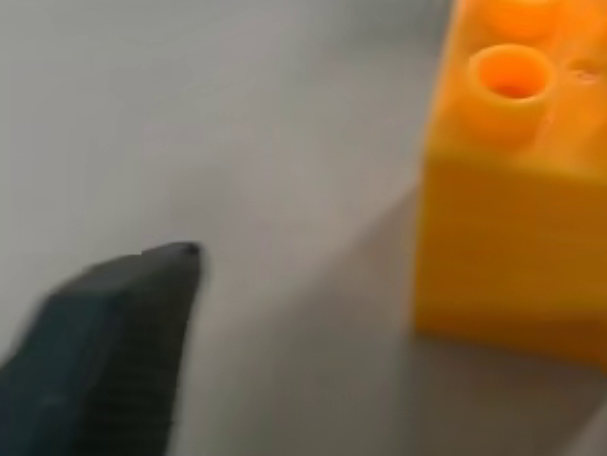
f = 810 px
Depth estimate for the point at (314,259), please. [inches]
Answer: Its depth is about 4.5 in.
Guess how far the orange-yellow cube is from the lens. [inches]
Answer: The orange-yellow cube sits about 3.2 in away.
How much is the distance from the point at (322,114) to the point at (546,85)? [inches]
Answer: ~2.2 in
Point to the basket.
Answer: This photo doesn't show any basket.
